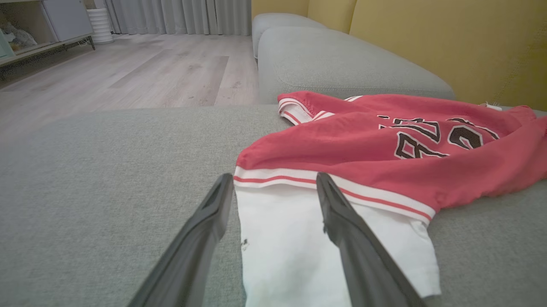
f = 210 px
How far is it from the spot at (385, 84) over to the spot at (151, 94) (mm)? Estimated: 1290 millimetres.
What's the depth of the spot at (288, 168) in this frame (mm)? That's 181 millimetres.
Work out whether the spot at (319, 270) or the spot at (182, 149) is the more distant one. The spot at (182, 149) lies farther out.
Between the spot at (151, 94) and the spot at (287, 147), which is at greater depth? I'd go with the spot at (151, 94).
Is the spot at (385, 84) less than 300 millimetres out from the lens? Reply YES or NO. NO.
Guess how far the spot at (158, 19) is from the lens. (in mm) About 2897 millimetres.
